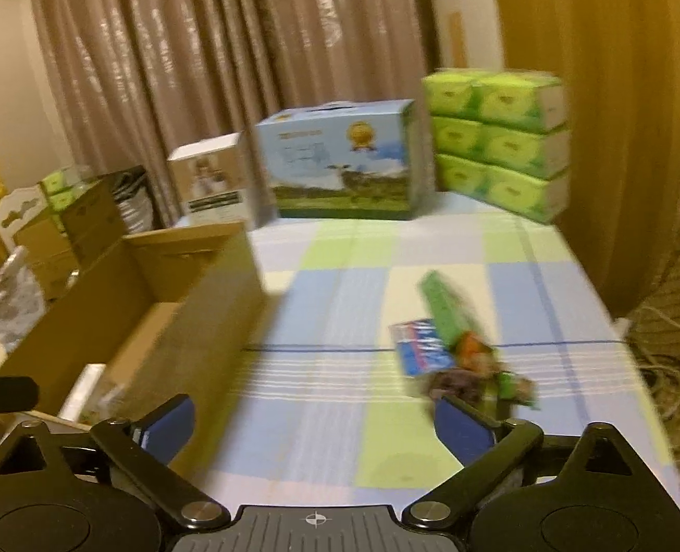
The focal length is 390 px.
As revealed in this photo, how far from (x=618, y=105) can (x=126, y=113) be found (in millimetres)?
1835

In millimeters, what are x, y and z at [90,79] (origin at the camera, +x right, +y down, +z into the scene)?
(-1199, -1002, 1452)

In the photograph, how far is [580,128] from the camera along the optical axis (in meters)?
0.656

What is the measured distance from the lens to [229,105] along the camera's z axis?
57.84 inches

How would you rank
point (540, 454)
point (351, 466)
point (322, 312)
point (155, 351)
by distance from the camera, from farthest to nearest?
point (322, 312) → point (351, 466) → point (155, 351) → point (540, 454)

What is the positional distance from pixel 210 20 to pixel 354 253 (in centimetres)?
131.2

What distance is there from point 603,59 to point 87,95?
2.083 m

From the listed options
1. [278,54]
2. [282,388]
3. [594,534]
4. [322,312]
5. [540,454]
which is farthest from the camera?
[278,54]

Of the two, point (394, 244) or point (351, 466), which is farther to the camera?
point (394, 244)

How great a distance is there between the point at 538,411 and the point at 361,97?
1.388m

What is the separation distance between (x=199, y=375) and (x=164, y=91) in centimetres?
155.8

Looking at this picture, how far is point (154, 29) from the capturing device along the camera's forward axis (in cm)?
130.0

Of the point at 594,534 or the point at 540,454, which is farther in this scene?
the point at 540,454

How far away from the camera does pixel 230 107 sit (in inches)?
58.03

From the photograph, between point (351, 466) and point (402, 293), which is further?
point (402, 293)

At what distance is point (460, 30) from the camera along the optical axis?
0.880 metres

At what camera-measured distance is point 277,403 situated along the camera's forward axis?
39.6 centimetres

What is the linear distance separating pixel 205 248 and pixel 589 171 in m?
0.780

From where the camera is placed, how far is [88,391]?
379 millimetres

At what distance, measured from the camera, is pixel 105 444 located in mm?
69

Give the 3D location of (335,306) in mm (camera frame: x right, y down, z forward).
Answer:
(-6, 42, 524)

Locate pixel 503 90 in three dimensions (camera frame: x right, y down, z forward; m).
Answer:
(0.269, -0.307, 0.549)

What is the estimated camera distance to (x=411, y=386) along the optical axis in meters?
0.375
